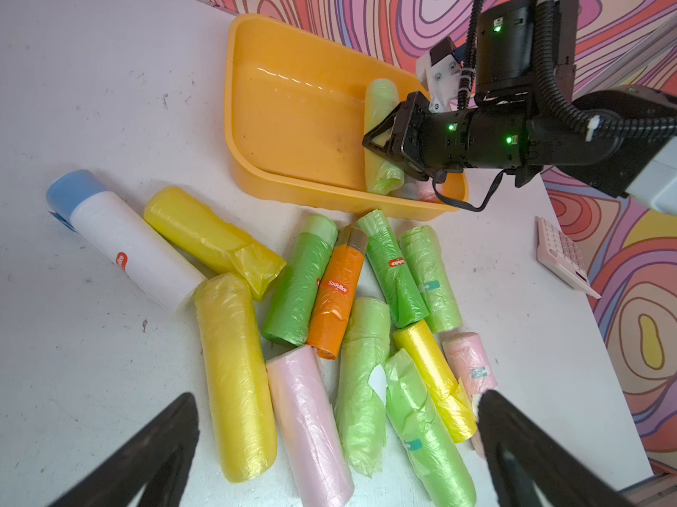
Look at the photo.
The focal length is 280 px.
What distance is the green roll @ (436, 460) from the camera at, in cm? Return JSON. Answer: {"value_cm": 29.2}
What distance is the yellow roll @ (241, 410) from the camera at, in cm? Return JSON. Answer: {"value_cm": 23.9}
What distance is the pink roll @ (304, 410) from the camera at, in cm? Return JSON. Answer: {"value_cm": 25.7}
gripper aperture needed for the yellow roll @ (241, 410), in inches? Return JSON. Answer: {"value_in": 2.0}
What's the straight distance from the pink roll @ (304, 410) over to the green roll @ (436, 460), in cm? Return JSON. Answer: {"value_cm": 15.2}
